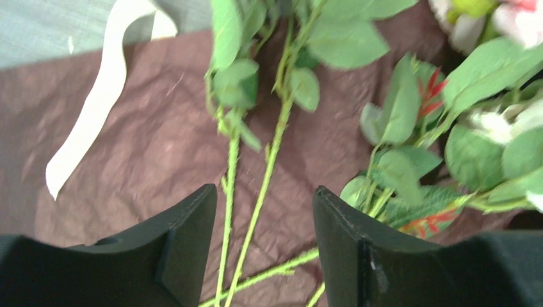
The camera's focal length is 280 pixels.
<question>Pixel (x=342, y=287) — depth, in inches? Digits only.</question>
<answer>3.5</answer>
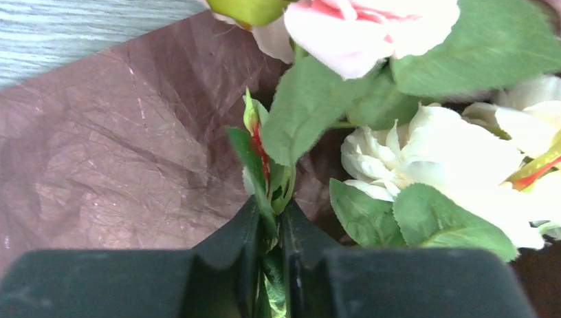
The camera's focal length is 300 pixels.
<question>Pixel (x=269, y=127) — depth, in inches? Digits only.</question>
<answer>4.0</answer>
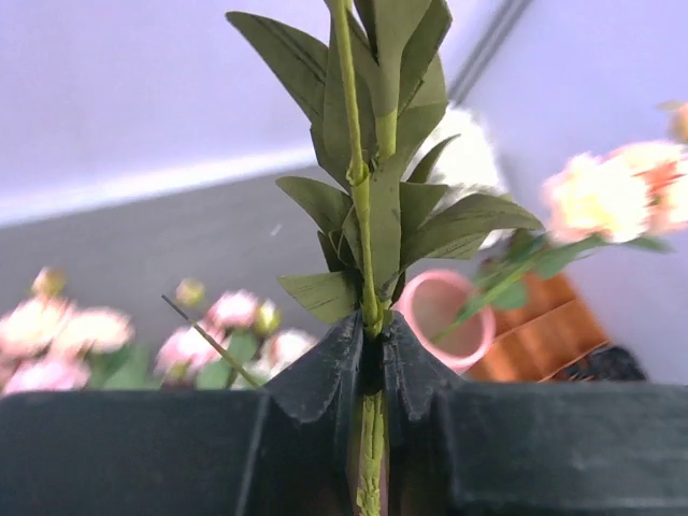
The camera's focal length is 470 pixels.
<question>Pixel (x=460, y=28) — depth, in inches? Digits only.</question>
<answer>28.4</answer>
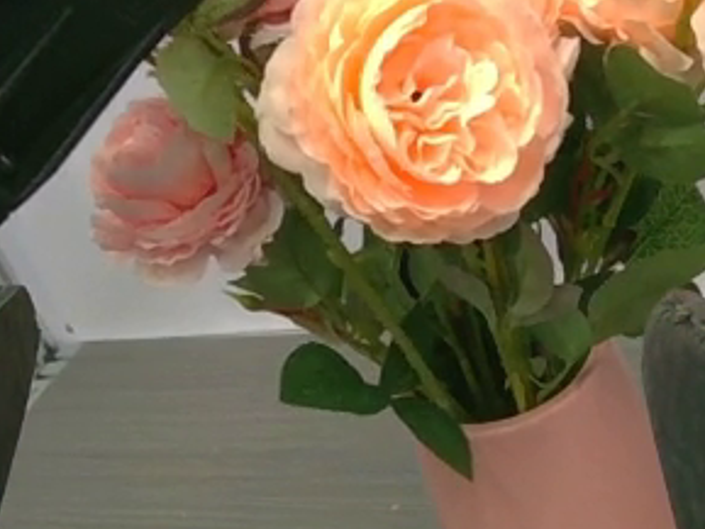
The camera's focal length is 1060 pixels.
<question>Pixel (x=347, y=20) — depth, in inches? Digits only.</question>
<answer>10.0</answer>
